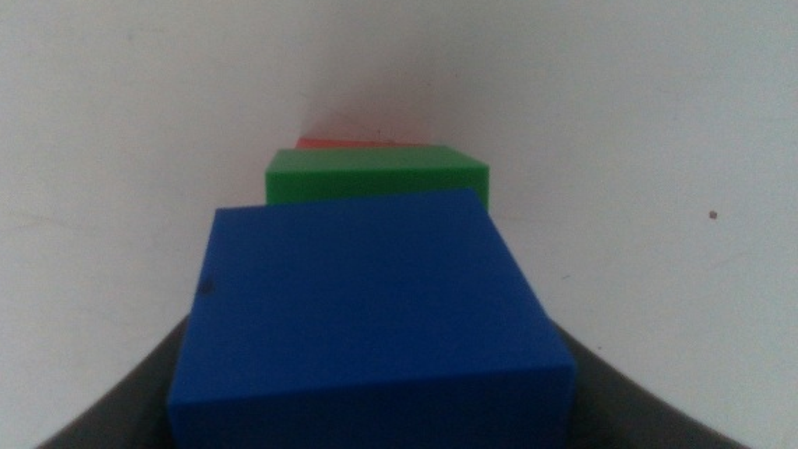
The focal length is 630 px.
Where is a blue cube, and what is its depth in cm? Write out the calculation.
Position in the image: (365, 311)
Edge pixels: (190, 318), (548, 318)
Size in pixels = 548 - 190 = 358 px
True size ≈ 5.7 cm
Distance = focal length · true size / size in pixels = 630 · 5.7 / 358 = 10.0 cm
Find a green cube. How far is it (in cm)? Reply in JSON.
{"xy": [371, 174], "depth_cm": 14.2}
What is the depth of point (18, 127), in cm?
21.3
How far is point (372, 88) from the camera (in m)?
0.23
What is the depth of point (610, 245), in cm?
24.6
